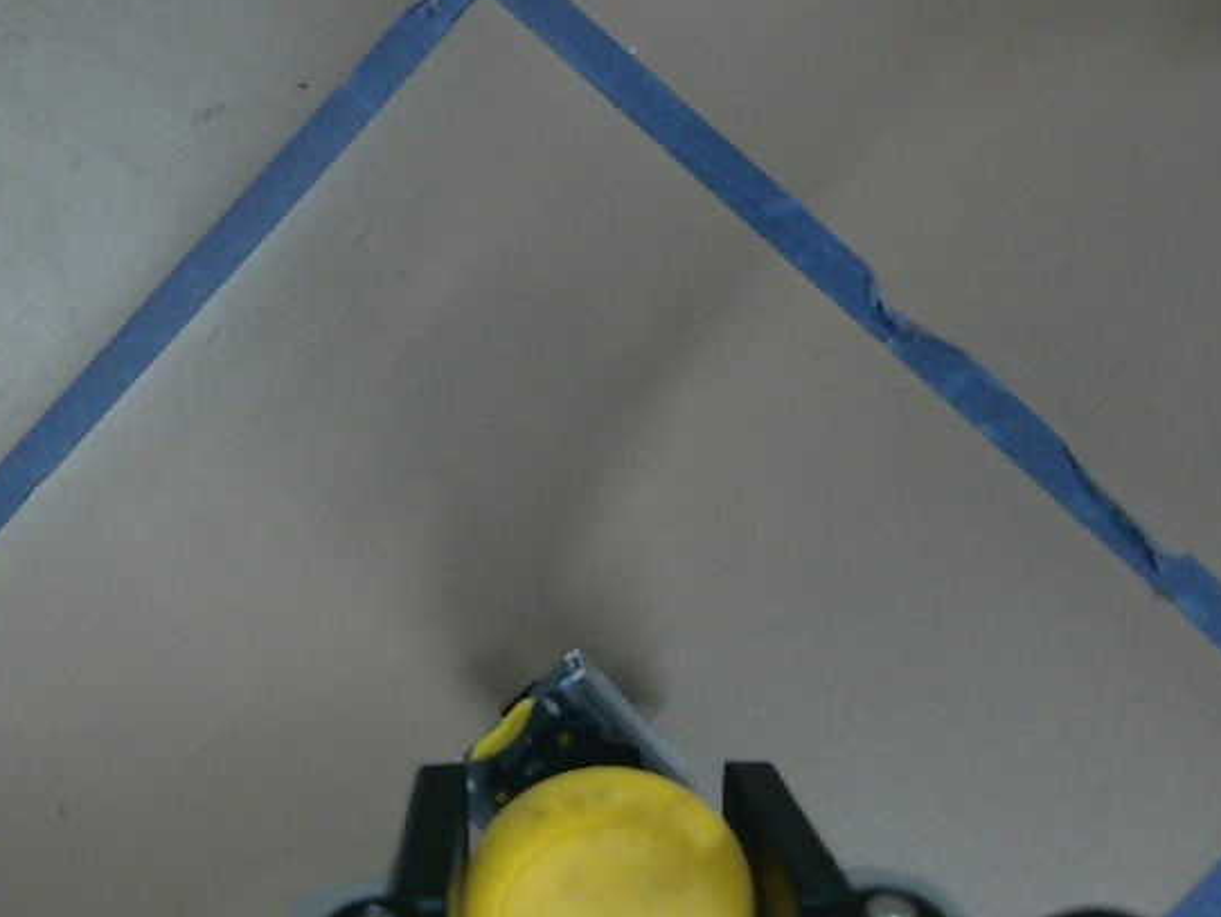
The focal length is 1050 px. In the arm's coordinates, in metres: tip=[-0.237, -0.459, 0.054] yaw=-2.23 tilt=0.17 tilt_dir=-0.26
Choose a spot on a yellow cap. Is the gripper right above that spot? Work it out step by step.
Yellow cap: pixel (604, 891)
Going straight down, the gripper lands at: (595, 827)
Offset right in the picture: about 0.001 m
Offset up in the picture: about -0.002 m
Picture right, in the arm's axes = (cos(yaw), sin(yaw)) = (cos(-2.23), sin(-2.23)) = (-0.612, -0.790)
Picture up, in the arm's axes = (-sin(yaw), cos(yaw)) = (0.790, -0.612)
Move = offset right * picture right + offset up * picture up = 0.001 * (-0.612, -0.790) + (-0.002) * (0.790, -0.612) = (-0.002, 0.000) m
New position = tip + move = (-0.237, -0.459) + (-0.002, 0.000) = (-0.239, -0.459) m
Length of the move = sqrt((-0.002)^2 + 0.000^2) = 0.002 m
Lined up (within 0.02 m)? 0.002 < 0.02, so yes
